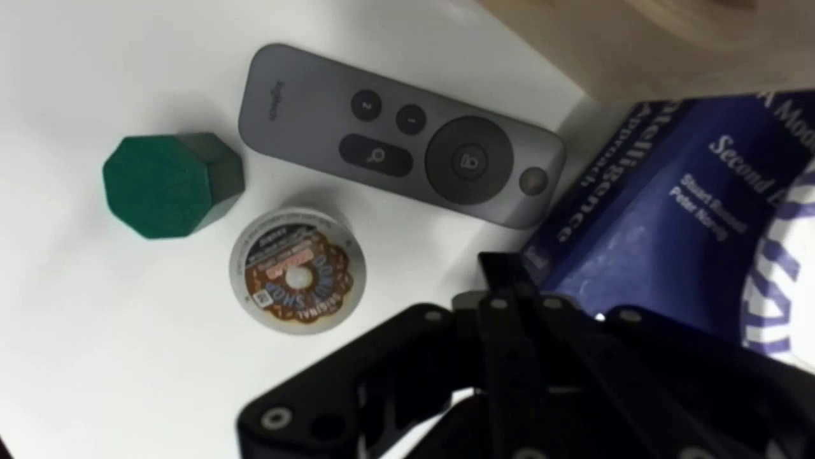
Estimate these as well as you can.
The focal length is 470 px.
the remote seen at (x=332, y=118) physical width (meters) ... 0.046
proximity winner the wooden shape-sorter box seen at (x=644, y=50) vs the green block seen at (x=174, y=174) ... wooden shape-sorter box
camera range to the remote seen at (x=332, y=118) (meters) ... 0.201
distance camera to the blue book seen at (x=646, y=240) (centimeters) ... 17.9
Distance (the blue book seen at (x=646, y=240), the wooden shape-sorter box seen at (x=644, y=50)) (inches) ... 2.9
